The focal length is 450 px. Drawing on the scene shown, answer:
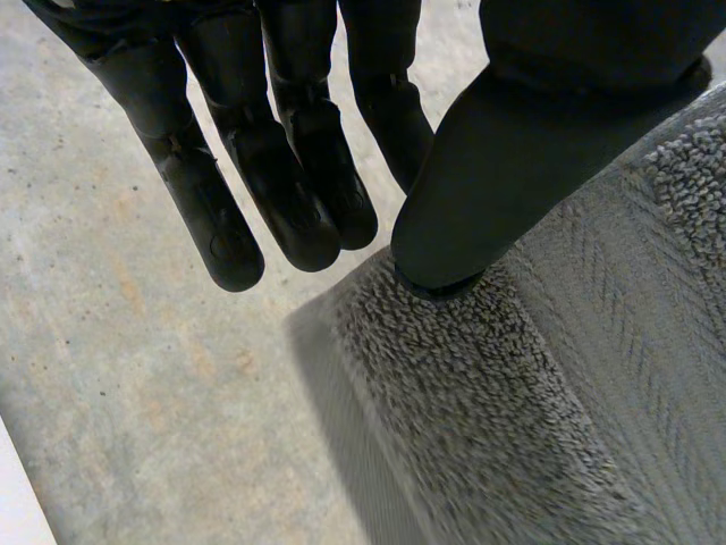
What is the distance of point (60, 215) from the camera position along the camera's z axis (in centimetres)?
69.6

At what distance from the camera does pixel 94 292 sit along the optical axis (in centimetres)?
67.7

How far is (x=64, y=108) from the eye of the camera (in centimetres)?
73.4

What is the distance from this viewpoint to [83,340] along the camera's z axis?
0.658 meters

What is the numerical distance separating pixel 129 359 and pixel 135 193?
26.9 cm

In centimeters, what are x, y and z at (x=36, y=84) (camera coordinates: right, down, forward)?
(-54.6, -32.0, 73.7)

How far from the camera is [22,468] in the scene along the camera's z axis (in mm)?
604

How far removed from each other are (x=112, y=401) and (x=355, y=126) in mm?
604

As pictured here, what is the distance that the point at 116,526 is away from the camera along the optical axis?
609mm

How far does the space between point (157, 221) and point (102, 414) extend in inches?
11.93

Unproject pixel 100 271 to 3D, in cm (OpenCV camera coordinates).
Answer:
(-40.9, -0.7, 68.6)

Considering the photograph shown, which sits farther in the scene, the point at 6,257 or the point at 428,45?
the point at 428,45

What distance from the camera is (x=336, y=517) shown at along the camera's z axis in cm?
65.7

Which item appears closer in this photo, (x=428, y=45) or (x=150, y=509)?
(x=150, y=509)

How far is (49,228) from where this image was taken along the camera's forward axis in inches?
27.08

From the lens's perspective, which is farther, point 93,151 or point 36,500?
point 93,151

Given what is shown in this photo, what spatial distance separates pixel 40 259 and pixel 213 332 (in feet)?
0.937
